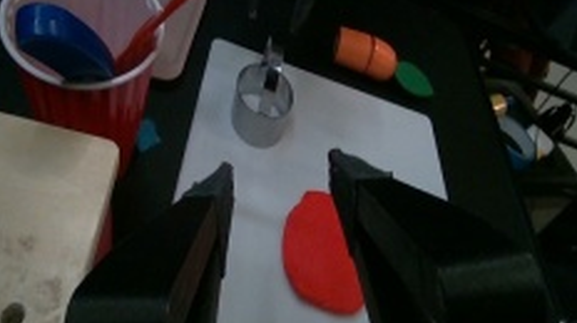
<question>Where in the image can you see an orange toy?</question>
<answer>(366, 48)</answer>
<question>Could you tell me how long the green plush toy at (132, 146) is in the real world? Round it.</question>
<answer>not in frame</answer>
